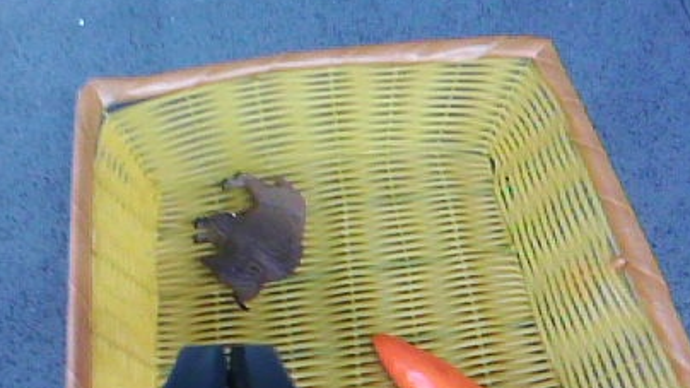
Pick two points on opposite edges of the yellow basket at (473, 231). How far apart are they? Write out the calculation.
Physical size ≈ 28.0 cm
Opposite edges: (71, 317), (686, 335)
Apparent size = √((686 − 71)² + (335 − 317)²) = 615 px
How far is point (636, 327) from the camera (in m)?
0.397
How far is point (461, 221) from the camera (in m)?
0.493
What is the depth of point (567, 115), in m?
0.455
